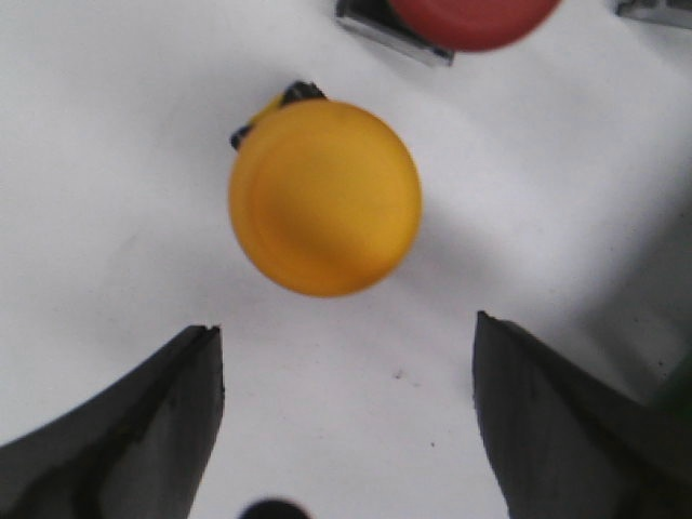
Suppose the red button at (455, 24) and the yellow button at (325, 202) switched positions. On which side of the red button at (455, 24) would the yellow button at (325, 202) then be, right or left? right
Pick the item nearer the photo's right edge: the yellow button at (325, 202) or the red button at (455, 24)? the red button
